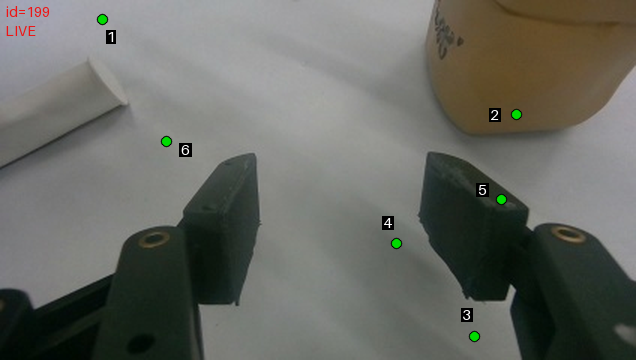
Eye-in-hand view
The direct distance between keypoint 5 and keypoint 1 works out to 25.2 centimetres.
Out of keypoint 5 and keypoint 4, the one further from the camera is keypoint 4.
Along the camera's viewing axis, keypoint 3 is 10.7 centimetres out.
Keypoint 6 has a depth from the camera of 15.8 centimetres.
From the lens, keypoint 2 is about 12.2 centimetres away.
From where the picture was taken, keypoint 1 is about 21.1 centimetres away.
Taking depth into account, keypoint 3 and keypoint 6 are 15.3 centimetres apart.
